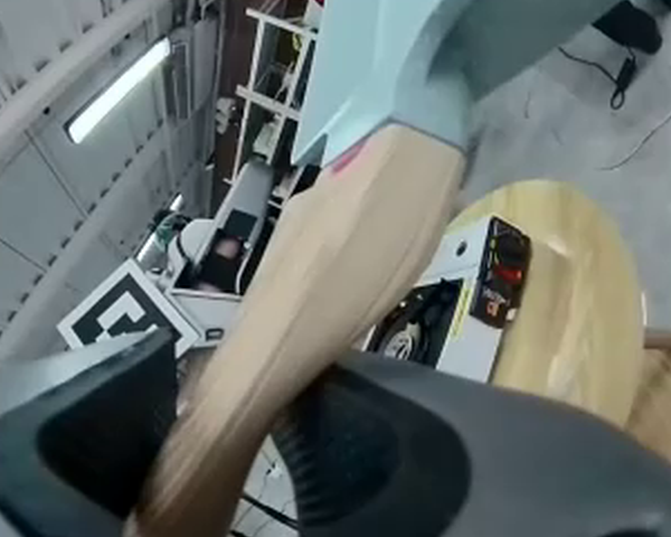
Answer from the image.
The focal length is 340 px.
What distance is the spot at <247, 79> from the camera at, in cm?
I'd say 376.4 cm.
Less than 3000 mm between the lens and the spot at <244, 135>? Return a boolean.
false
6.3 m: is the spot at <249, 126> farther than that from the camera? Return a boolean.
false
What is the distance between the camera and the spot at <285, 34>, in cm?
I'd say 305.9 cm.
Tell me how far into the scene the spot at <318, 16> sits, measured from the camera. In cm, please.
Approximately 223.3 cm.
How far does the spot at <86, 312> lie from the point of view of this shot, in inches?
That's 6.9 in.
